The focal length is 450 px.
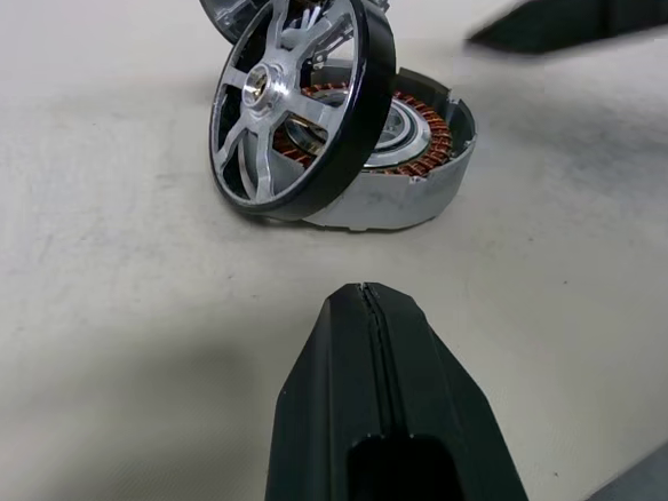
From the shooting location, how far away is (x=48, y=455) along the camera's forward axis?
4.11 inches

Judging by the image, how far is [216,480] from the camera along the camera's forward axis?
0.342 feet

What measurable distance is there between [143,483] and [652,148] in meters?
0.263

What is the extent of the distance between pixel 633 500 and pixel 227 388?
10.7 cm

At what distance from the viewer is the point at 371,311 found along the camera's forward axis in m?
0.079

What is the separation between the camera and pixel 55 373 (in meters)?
0.119

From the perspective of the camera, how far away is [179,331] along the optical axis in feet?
0.435

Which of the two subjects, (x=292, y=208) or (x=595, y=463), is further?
(x=292, y=208)

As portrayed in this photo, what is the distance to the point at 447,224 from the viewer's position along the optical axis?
0.586 feet

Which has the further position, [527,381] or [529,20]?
[529,20]

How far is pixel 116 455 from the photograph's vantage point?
0.348ft

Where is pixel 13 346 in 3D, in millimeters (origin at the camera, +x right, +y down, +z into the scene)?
(-91, 27, 124)

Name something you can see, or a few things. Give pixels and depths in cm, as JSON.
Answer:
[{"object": "motor housing", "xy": [404, 156], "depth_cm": 16.7}]

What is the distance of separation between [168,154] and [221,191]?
4.3 cm

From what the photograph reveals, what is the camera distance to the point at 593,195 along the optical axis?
199 mm

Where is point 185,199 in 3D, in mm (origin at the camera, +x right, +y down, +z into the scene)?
(-57, -20, 174)

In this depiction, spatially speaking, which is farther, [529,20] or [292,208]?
[529,20]

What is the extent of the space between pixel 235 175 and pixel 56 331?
3.17 inches
